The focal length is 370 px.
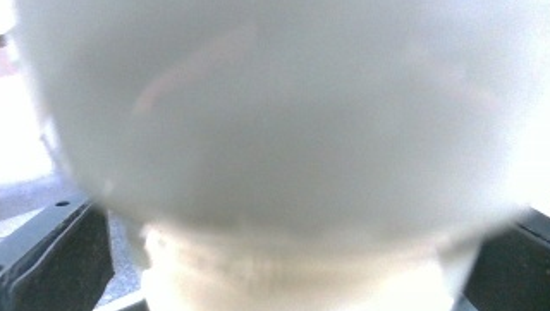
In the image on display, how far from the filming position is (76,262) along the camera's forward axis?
73mm

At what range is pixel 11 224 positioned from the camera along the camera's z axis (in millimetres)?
1330

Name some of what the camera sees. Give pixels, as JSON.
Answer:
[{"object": "tumbler", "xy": [298, 141]}]

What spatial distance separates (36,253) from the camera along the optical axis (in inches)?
2.48

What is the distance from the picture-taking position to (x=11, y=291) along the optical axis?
5.5cm

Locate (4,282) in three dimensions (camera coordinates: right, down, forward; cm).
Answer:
(-4.3, 2.0, 5.5)

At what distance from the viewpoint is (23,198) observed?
1.478m

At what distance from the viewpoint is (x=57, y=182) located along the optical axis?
1.586m

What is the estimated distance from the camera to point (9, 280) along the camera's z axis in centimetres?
5.6

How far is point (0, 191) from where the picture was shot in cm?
151.9
